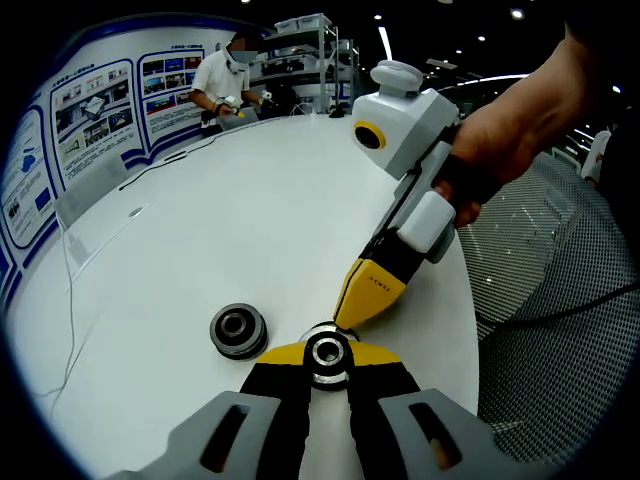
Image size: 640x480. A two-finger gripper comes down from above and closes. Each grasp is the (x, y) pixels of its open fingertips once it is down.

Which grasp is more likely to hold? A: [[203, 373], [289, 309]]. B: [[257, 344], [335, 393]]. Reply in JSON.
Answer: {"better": "A", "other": "finger_hits_object"}

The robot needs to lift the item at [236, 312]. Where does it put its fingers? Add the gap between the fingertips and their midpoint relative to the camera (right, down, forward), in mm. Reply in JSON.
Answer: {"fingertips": [[209, 359], [273, 310]], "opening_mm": 66, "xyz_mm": [-64, 68, 142]}

